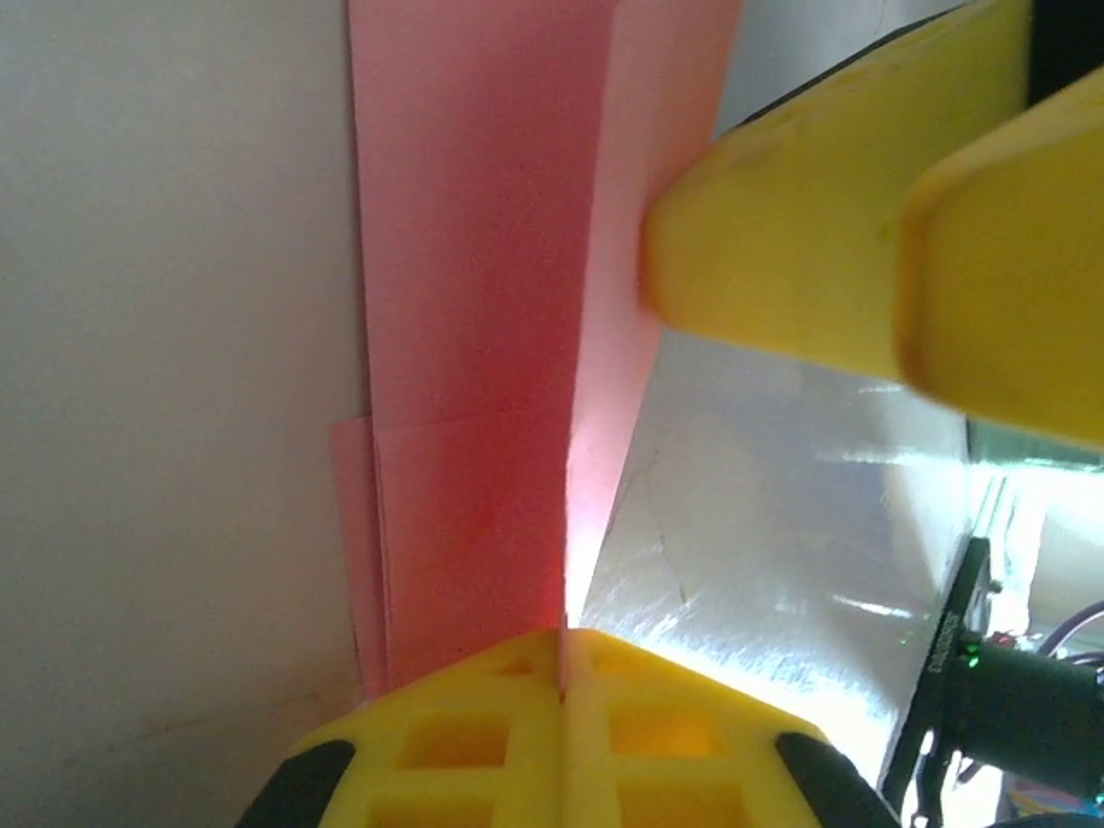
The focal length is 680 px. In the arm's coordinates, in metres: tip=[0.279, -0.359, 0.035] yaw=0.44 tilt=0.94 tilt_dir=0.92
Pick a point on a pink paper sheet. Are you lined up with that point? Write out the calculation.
Pink paper sheet: pixel (523, 125)
Where the gripper would land if it went straight down: (484, 637)
Offset right in the picture: about 0.008 m
Offset up in the picture: about 0.078 m
Picture right, in the arm's axes = (cos(yaw), sin(yaw)) = (cos(0.44), sin(0.44)) = (0.905, 0.426)
Picture up, in the arm's axes = (-sin(yaw), cos(yaw)) = (-0.426, 0.905)
Move = offset right * picture right + offset up * picture up = 0.008 * (0.905, 0.426) + 0.078 * (-0.426, 0.905) = (-0.026, 0.074) m
Target = tip + move = (0.279, -0.359) + (-0.026, 0.074) = (0.253, -0.285) m
Length of the move = sqrt((-0.026)^2 + 0.074^2) = 0.078 m
Lined up (within 0.02 m)? 0.078 >= 0.02, so no
